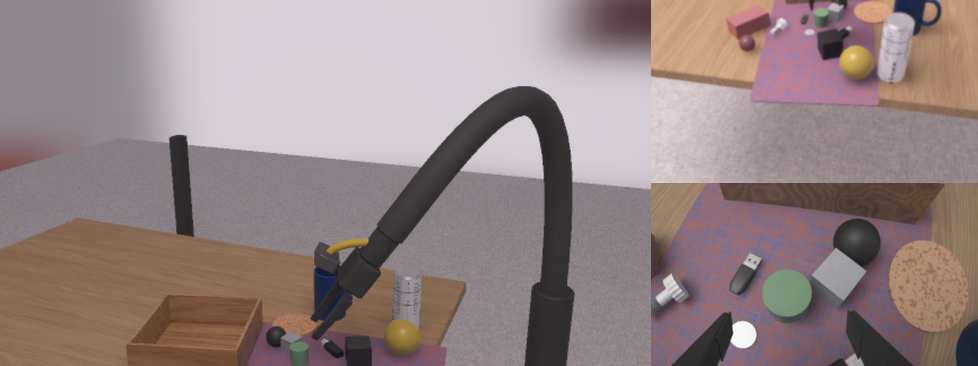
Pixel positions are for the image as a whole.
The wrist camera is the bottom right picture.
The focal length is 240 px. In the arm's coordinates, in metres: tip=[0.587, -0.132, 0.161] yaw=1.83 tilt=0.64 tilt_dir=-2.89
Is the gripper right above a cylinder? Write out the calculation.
Cylinder: at (787, 295)
Where the gripper would land if lowered vertically: (789, 335)
Gap right in the picture ≈ -0.001 m
Gap up in the picture ≈ 0.024 m
Picture right, in the arm's axes = (cos(yaw), sin(yaw)) = (cos(1.83), sin(1.83)) = (-0.256, 0.967)
Picture up, in the arm's axes = (-sin(yaw), cos(yaw)) = (-0.967, -0.256)
Move = gap right × picture right + gap up × picture up = -0.001 × (-0.256, 0.967) + 0.024 × (-0.967, -0.256) = (-0.023, -0.007) m
New position = tip + move = (0.587, -0.132) + (-0.023, -0.007) = (0.564, -0.139) m
Distance to move = √((-0.023)² + (-0.007)²) = 0.024 m
Lined up (within 0.02 m)? 0.024 ≥ 0.02, so no
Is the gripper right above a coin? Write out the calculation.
Coin: at (743, 334)
Where the gripper would land if lowered vertically: (789, 335)
Gap right in the picture ≈ -0.036 m
Gap up in the picture ≈ 0.000 m
Picture right, in the arm's axes = (cos(yaw), sin(yaw)) = (cos(1.83), sin(1.83)) = (-0.256, 0.967)
Picture up, in the arm's axes = (-sin(yaw), cos(yaw)) = (-0.967, -0.256)
Move = gap right × picture right + gap up × picture up = -0.036 × (-0.256, 0.967) + 0.000 × (-0.967, -0.256) = (0.009, -0.035) m
New position = tip + move = (0.587, -0.132) + (0.009, -0.035) = (0.596, -0.167) m
Distance to move = √(0.009² + (-0.035)²) = 0.036 m
Lined up (within 0.02 m)? 0.036 ≥ 0.02, so no
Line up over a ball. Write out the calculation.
Ball: at (858, 240)
Where the gripper would land if lowered vertically: (789, 335)
Gap right in the picture ≈ 0.052 m
Gap up in the picture ≈ 0.063 m
Picture right, in the arm's axes = (cos(yaw), sin(yaw)) = (cos(1.83), sin(1.83)) = (-0.256, 0.967)
Picture up, in the arm's axes = (-sin(yaw), cos(yaw)) = (-0.967, -0.256)
Move = gap right × picture right + gap up × picture up = 0.052 × (-0.256, 0.967) + 0.063 × (-0.967, -0.256) = (-0.074, 0.034) m
New position = tip + move = (0.587, -0.132) + (-0.074, 0.034) = (0.513, -0.098) m
Distance to move = √((-0.074)² + 0.034²) = 0.081 m
Lined up before the move (within 0.02 m)? 0.081 ≥ 0.02, so no
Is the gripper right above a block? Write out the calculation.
Block: at (836, 278)
Where the gripper would land if lowered vertically: (789, 335)
Gap right in the picture ≈ 0.034 m
Gap up in the picture ≈ 0.038 m
Picture right, in the arm's axes = (cos(yaw), sin(yaw)) = (cos(1.83), sin(1.83)) = (-0.256, 0.967)
Picture up, in the arm's axes = (-sin(yaw), cos(yaw)) = (-0.967, -0.256)
Move = gap right × picture right + gap up × picture up = 0.034 × (-0.256, 0.967) + 0.038 × (-0.967, -0.256) = (-0.045, 0.023) m
New position = tip + move = (0.587, -0.132) + (-0.045, 0.023) = (0.542, -0.109) m
Distance to move = √((-0.045)² + 0.023²) = 0.051 m
Lined up (within 0.02 m)? 0.051 ≥ 0.02, so no
